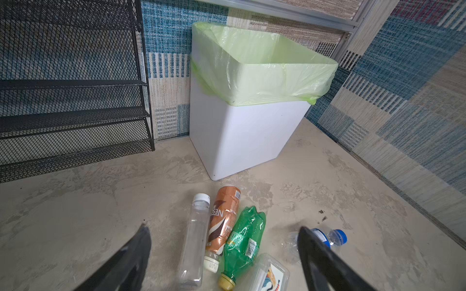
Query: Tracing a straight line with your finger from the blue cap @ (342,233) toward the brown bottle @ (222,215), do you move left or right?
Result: left
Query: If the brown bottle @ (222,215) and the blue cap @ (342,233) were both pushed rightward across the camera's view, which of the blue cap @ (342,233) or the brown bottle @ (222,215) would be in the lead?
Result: the blue cap
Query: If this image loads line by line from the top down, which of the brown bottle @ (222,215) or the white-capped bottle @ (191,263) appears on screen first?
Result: the brown bottle
